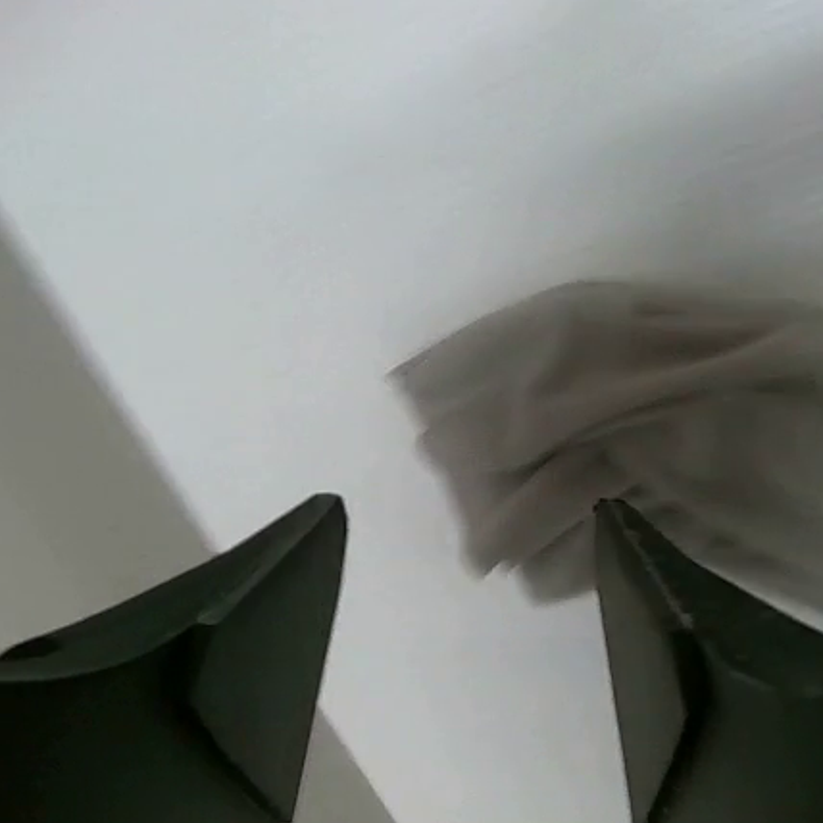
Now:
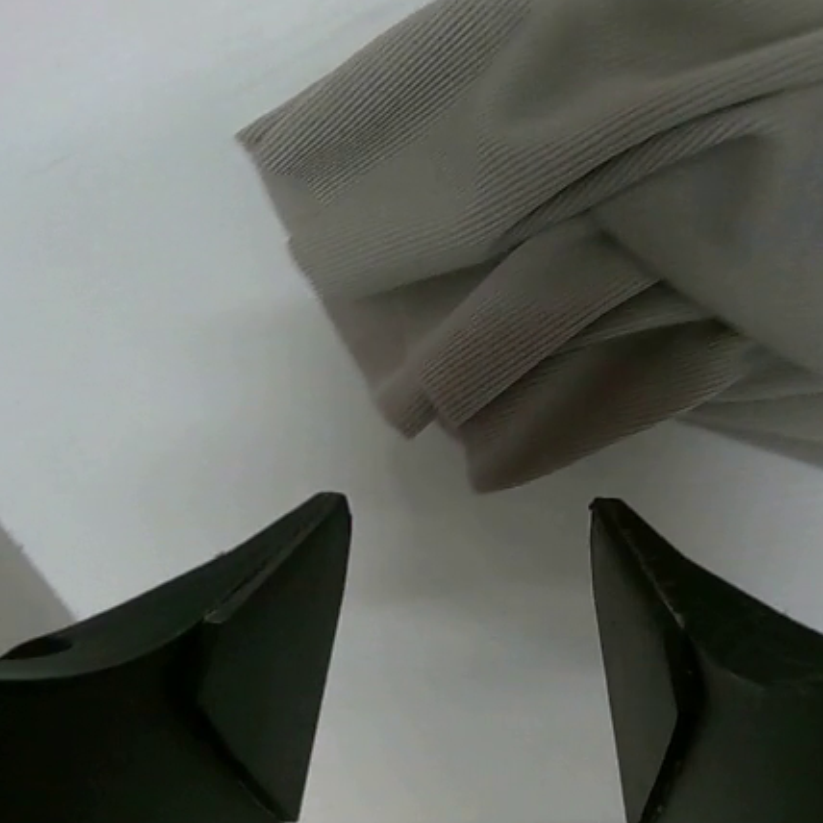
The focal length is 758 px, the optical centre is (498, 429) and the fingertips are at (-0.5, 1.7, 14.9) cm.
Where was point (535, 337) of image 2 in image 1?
[563, 513]
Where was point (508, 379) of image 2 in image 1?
[549, 537]
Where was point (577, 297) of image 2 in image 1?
[587, 491]
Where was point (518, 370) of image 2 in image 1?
[555, 532]
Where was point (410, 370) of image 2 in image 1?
[486, 528]
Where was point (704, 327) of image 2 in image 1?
[669, 512]
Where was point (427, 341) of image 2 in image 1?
[497, 513]
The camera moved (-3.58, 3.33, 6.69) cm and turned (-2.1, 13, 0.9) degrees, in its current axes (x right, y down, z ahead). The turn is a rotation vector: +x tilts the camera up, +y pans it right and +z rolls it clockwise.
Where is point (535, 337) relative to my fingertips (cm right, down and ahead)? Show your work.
Same point in image 1: (563, 513)
Lens distortion: small
With the camera's turn undone = (563, 513) rotated by (2.1, -13, -0.9) degrees = (391, 486)
Parallax in y = 486 - 337 = 149 px
Pixels from centre = 486 - 429 = 57 px
Depth = (focal length × move down - pixels from centre × move ahead) / parallax = (758 × 3.33 - 57 × 6.69) / 149 = (2524.14 - 381.33) / 149 = 2142.81 / 149 = 14.4 cm
Right of the camera = (x - centre x) × depth / focal length = (535 - 498) × 14.4 / 758 = 0.7 cm
Down from the camera = (y - centre y) × depth / focal length = (337 - 429) × 14.4 / 758 = -1.7 cm
From the fingertips = (right, down, depth) - fingertips = (0.7, -1.7, 14.4) - (-0.5, 1.7, 14.9) = (1.2, -3.4, -0.5) cm
Would closing now pinch that exact spot? no
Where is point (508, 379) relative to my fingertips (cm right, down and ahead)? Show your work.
Same point in image 1: (549, 537)
Lens distortion: small
With the camera's turn undone = (549, 537) rotated by (2.1, -13, -0.9) degrees = (378, 510)
Parallax in y = 510 - 379 = 131 px
Pixels from centre = 510 - 429 = 81 px
Depth = (focal length × move down - pixels from centre × move ahead) / parallax = (758 × 3.33 - 81 × 6.69) / 131 = (2524.14 - 541.89) / 131 = 1982.25 / 131 = 15.1 cm
Right of the camera = (x - centre x) × depth / focal length = (508 - 498) × 15.1 / 758 = 0.2 cm
Down from the camera = (y - centre y) × depth / focal length = (379 - 429) × 15.1 / 758 = -1.0 cm
From the fingertips = (right, down, depth) - fingertips = (0.2, -1.0, 15.1) - (-0.5, 1.7, 14.9) = (0.7, -2.7, 0.2) cm
Would closing now pinch that exact spot? no
